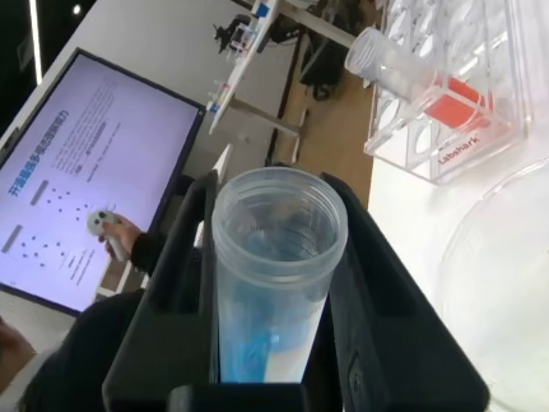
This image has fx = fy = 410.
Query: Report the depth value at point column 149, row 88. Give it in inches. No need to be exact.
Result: 128 in
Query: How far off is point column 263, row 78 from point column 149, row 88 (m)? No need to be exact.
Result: 1.46 m
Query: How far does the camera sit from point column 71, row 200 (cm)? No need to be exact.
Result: 267 cm
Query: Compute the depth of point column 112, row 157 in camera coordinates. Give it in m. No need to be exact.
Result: 2.91 m
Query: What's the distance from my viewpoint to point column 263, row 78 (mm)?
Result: 4343 mm
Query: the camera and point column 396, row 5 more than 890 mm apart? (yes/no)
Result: no
